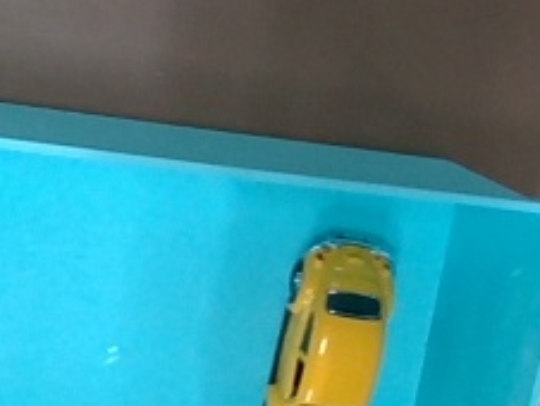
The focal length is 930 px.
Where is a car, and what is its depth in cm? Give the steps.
Position in the image: (328, 352)
Edge pixels: (280, 339), (380, 364)
Apparent size = √((380 - 280)² + (364 - 339)²) = 103 px
True size ≈ 4.8 cm
Distance = focal length · true size / apparent size = 930 · 4.8 / 103 = 43.3 cm
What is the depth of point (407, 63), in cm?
43.0
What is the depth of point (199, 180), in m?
0.421
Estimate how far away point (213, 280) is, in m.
0.431
